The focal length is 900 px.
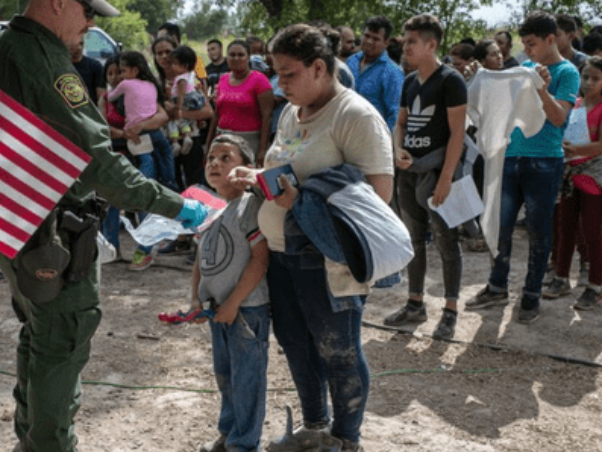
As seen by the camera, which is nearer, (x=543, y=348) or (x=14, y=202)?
(x=14, y=202)

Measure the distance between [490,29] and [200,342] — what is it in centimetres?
1244

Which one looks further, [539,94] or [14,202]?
[539,94]

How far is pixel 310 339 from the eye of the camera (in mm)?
3766

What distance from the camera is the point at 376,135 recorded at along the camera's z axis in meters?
3.41

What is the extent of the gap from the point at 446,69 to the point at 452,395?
1.91 metres

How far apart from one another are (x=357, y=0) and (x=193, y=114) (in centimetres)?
791

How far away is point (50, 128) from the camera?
122 inches

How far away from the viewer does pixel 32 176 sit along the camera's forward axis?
3065 millimetres

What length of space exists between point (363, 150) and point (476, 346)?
101 inches

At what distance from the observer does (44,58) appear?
328 cm

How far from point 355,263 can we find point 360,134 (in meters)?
0.49

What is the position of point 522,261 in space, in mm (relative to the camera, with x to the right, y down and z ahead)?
(1875, 302, 7749)

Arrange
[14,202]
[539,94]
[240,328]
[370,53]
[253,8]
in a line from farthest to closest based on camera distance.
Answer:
[253,8], [370,53], [539,94], [240,328], [14,202]

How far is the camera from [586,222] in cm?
625

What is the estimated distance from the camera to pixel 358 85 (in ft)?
22.9

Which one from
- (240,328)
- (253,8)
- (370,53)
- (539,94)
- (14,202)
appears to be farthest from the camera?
(253,8)

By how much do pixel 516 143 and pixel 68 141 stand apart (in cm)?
351

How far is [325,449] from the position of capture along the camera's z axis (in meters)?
3.72

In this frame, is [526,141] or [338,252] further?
[526,141]

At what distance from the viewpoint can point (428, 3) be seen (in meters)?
15.1

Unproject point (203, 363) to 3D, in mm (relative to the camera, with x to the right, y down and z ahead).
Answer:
(-564, 798, 5202)

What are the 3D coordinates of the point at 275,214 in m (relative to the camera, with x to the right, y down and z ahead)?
(-0.10, -0.04, 3.50)
